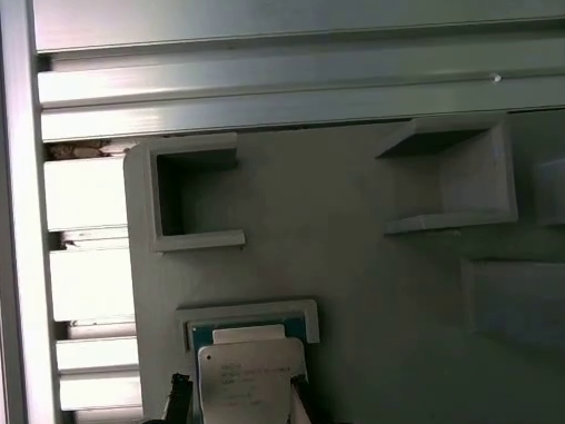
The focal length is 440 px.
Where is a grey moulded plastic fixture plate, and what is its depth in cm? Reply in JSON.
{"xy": [175, 160], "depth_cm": 16.4}
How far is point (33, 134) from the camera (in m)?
0.196
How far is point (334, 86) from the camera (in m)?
0.195
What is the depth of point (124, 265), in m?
0.196
